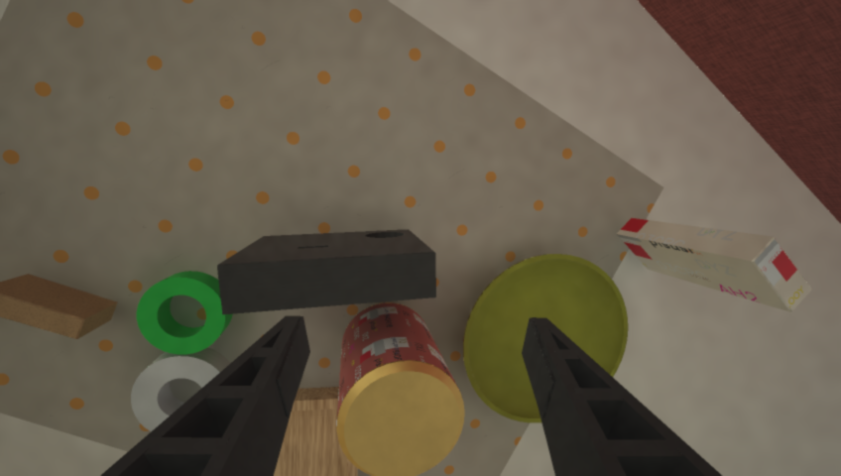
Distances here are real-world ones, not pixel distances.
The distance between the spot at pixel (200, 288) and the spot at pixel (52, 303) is 9 centimetres.
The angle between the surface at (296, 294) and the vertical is 90°.
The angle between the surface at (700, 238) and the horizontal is 90°.
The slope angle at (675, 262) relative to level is 90°.
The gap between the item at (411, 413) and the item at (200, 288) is 9 centimetres.
